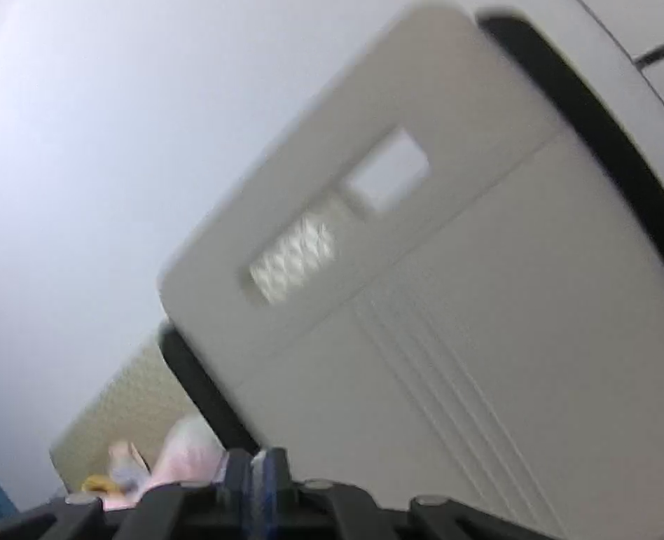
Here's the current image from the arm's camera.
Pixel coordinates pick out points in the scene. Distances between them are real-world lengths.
distance from the point at column 80, row 396 to the point at column 497, row 86: 2.179 meters
the point at column 80, row 396 camera distance: 1.993 meters
camera-to-point at column 543, row 417 distance: 0.281 meters
depth at the point at column 140, row 204: 1.605 meters
camera-to-point at column 480, row 335 distance: 0.291 meters
depth at the point at column 229, row 330: 0.370 meters
